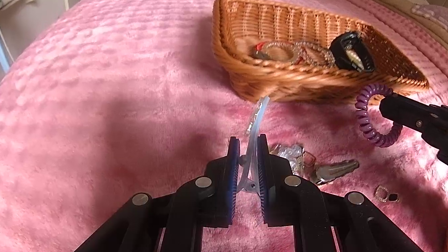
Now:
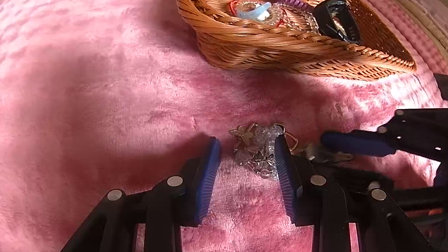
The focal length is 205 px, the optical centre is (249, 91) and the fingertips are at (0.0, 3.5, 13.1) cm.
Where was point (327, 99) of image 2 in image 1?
[343, 123]
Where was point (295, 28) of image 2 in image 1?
[312, 64]
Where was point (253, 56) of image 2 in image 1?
[276, 89]
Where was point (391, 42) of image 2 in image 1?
[405, 65]
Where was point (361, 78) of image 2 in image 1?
[376, 103]
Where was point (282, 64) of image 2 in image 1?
[300, 96]
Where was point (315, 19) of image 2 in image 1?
[332, 53]
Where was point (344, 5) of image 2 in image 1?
[356, 38]
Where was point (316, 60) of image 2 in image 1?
[332, 90]
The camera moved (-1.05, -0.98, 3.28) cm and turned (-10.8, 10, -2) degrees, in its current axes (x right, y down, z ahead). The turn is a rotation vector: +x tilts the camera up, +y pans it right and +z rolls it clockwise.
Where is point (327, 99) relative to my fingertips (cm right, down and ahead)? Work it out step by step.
Match in image 1: (343, 123)
Lens distortion: too large to triangulate
Depth by eye: about 18.6 cm
Right of the camera: about 7.5 cm
Down from the camera: about 0.7 cm
Offset = (right, down, depth) - fingertips = (7.5, 0.7, 18.6) - (0.0, 3.5, 13.1) = (7.5, -2.8, 5.5) cm
Would the fingertips close on that exact spot? no
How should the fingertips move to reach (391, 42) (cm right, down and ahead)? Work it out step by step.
Match in image 1: (405, 65)
Lens distortion: too large to triangulate
Depth by eye: about 23.8 cm
Right of the camera: about 20.7 cm
Down from the camera: about -7.2 cm
Offset = (right, down, depth) - fingertips = (20.7, -7.2, 23.8) - (0.0, 3.5, 13.1) = (20.7, -10.7, 10.7) cm
Would the fingertips close on that exact spot? no
